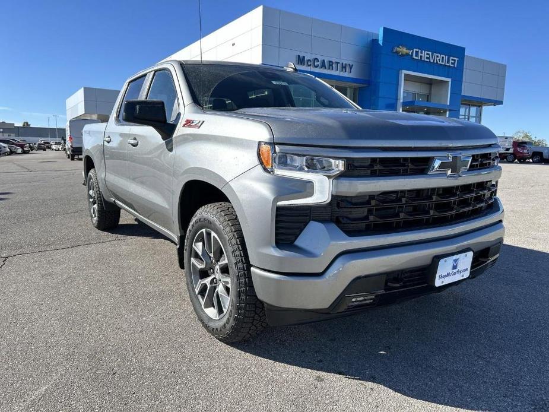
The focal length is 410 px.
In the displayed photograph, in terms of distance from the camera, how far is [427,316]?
10.0 feet

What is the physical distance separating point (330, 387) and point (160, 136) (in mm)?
2169

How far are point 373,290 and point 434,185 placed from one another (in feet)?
2.28

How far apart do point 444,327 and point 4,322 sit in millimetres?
3063

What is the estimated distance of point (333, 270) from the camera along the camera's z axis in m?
2.00

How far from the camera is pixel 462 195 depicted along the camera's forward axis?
251 cm

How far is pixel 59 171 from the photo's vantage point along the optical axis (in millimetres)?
16625

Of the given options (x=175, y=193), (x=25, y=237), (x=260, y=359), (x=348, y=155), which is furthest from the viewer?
(x=25, y=237)

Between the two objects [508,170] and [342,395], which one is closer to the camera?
[342,395]

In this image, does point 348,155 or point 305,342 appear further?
point 305,342

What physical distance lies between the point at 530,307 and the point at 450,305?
628mm

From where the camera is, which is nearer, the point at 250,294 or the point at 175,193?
the point at 250,294

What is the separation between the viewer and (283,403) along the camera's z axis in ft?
6.76

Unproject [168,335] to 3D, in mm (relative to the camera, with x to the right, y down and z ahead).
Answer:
(-699, 853, 2717)

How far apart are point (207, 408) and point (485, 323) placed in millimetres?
2079

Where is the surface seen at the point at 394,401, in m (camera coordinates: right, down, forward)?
(0.61, 0.99, 2.10)

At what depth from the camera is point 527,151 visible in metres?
30.7

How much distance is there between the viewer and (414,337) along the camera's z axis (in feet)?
9.00

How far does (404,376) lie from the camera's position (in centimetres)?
231

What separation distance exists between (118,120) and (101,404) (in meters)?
3.13

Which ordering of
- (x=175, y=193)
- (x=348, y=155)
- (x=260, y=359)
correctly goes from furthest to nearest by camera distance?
(x=175, y=193) > (x=260, y=359) > (x=348, y=155)

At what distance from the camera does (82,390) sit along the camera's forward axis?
2.13m

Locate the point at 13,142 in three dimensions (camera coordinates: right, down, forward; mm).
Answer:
(-30990, -7571, 49031)
